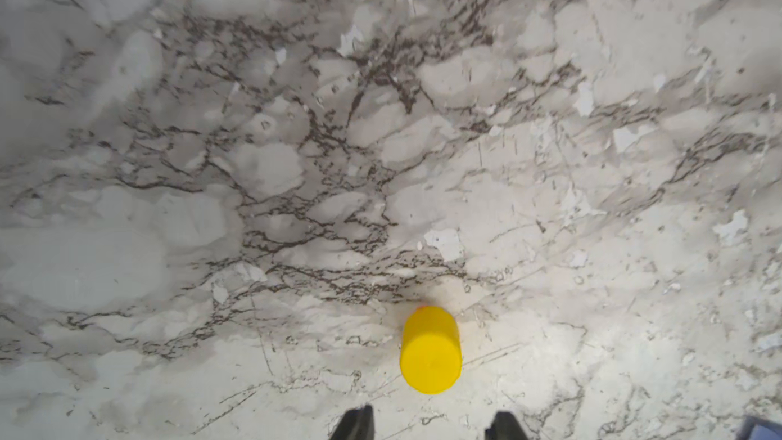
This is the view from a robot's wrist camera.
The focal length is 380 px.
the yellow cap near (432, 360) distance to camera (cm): 15.1
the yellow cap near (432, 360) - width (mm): 24
